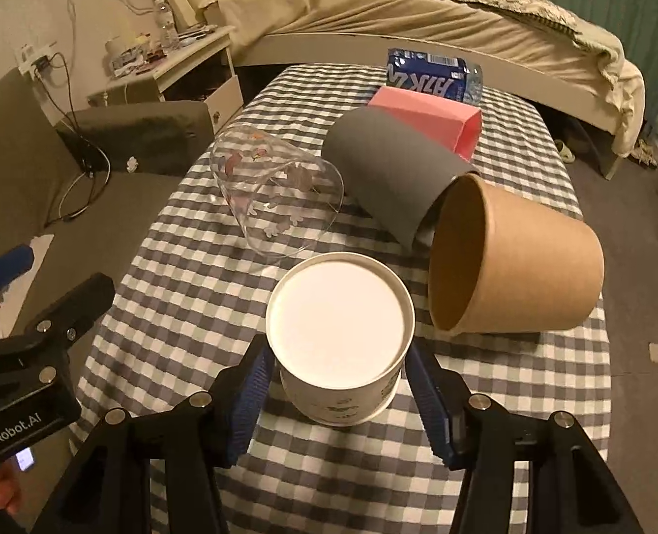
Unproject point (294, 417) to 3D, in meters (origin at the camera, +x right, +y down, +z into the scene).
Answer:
(-0.021, 0.087, 0.160)

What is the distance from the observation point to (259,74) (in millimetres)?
1360

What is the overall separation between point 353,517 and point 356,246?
18.0cm

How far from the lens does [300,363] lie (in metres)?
0.099

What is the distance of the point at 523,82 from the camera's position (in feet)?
2.746

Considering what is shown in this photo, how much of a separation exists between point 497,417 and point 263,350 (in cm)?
7.9

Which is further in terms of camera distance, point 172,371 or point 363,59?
point 363,59

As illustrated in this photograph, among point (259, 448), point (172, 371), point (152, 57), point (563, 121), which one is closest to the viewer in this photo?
point (259, 448)

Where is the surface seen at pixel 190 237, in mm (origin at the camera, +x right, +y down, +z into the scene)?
(-115, -25, 233)

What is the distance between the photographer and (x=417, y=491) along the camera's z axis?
0.428 ft

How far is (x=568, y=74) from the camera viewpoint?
72.0 centimetres

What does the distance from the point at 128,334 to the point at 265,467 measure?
0.455ft

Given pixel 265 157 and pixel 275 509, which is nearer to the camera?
pixel 275 509

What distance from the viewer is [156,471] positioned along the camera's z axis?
138mm

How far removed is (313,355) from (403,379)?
3.56 inches

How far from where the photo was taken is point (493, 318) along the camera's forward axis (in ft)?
0.425

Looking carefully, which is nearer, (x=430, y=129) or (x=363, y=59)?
(x=430, y=129)

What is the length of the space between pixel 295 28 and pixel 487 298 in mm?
1271

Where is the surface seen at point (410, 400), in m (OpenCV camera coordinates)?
(0.047, 0.078, 0.161)

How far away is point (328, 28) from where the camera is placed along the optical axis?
35.66 inches

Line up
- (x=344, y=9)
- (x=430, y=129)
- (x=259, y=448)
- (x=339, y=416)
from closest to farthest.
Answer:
(x=339, y=416) → (x=259, y=448) → (x=430, y=129) → (x=344, y=9)

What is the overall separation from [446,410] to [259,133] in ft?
0.693

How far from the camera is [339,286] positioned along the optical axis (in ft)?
0.375
